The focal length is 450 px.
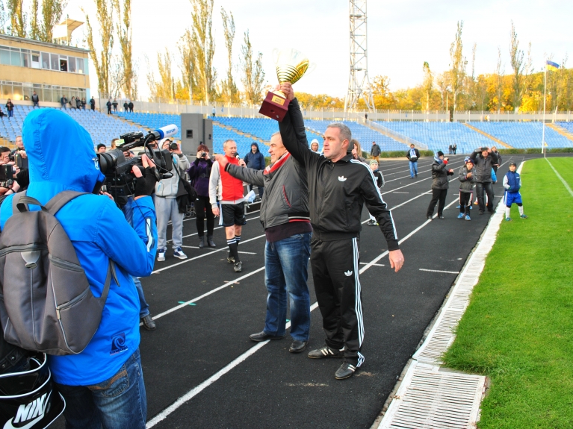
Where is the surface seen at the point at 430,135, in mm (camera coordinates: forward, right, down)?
(59837, 19048, -10468)

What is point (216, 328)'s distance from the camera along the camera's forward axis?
532cm

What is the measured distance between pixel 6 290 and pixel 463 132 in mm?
65480

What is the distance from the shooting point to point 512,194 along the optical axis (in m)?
12.2

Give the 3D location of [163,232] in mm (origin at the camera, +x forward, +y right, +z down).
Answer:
(8763, -2389, 349)

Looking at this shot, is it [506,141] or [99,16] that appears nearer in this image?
[99,16]

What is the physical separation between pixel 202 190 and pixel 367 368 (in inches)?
242

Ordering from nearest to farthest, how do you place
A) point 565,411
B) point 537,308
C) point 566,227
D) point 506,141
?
point 565,411 < point 537,308 < point 566,227 < point 506,141

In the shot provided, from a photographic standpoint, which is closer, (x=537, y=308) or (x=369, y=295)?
(x=537, y=308)

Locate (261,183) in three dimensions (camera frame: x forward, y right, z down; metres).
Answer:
(5.21, -0.29, -0.35)

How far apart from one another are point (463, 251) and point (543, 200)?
8098mm

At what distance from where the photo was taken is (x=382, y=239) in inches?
409

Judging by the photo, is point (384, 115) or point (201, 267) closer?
point (201, 267)

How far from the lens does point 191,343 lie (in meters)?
4.92

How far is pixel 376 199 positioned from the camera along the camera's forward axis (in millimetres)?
4036

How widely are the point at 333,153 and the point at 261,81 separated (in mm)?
55812

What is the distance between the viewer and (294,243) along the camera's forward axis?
4.49m

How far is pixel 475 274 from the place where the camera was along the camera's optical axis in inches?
286

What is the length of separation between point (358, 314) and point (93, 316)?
2767 millimetres

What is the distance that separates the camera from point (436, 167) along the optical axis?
43.1 feet

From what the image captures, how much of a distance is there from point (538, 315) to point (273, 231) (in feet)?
10.6

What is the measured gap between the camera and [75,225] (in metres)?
1.86

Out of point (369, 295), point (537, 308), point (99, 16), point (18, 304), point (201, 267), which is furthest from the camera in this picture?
point (99, 16)
